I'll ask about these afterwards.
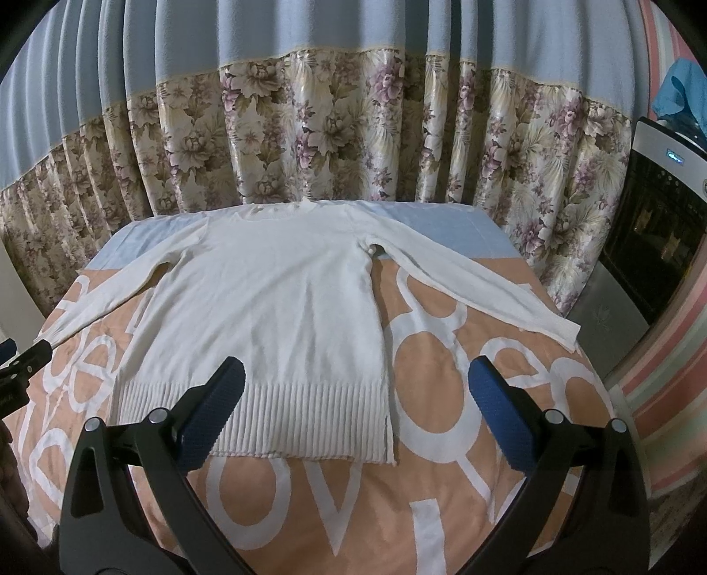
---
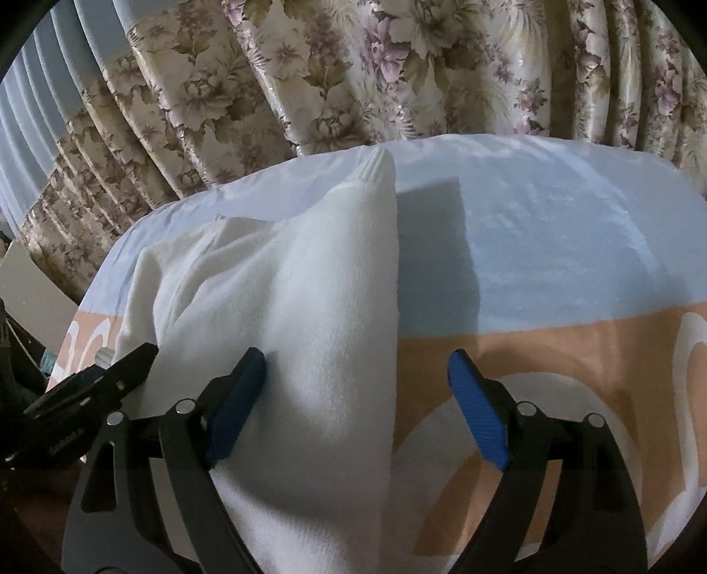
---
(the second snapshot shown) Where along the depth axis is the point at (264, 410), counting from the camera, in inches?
Somewhere near 3.8 in.

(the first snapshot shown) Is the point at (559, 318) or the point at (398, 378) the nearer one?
The point at (398, 378) is closest.

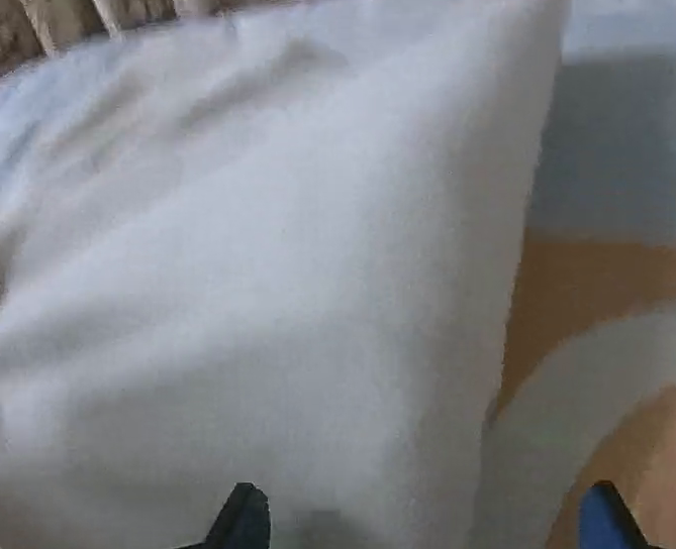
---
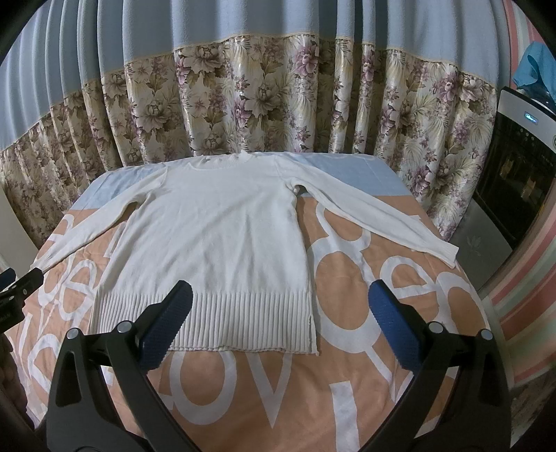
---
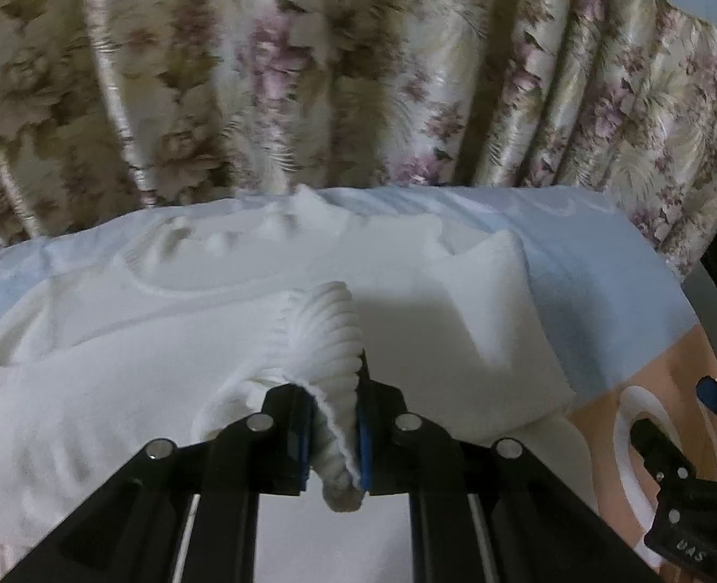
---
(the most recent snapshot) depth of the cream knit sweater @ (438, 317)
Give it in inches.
Depth: 8.4 in.

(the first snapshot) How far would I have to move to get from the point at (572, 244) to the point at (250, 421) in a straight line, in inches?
Roughly 38.3 in.

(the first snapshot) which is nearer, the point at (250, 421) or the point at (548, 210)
That's the point at (250, 421).

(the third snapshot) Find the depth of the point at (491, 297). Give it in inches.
It's roughly 6.0 in from the lens.

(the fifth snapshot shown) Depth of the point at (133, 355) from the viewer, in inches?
6.8 in from the camera.

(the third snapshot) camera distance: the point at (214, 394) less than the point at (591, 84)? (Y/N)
Y

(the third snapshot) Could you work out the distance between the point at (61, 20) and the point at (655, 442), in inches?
Just about 33.2 in.

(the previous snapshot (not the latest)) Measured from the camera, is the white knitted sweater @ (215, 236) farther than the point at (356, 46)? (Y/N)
N

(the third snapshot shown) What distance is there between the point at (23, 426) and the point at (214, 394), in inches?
They're about 2.4 in apart.

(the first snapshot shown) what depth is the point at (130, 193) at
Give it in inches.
Somewhere near 27.1 in.

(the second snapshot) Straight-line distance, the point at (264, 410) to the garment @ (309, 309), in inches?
Around 1.9 in, point to point.

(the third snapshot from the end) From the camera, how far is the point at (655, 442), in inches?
Approximately 5.6 in.

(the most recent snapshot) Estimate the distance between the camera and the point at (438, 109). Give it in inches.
Roughly 14.7 in.

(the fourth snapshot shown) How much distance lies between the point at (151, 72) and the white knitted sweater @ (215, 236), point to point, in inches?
About 29.2 in, straight-line.

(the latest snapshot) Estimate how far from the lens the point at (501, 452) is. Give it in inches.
Approximately 2.6 in.

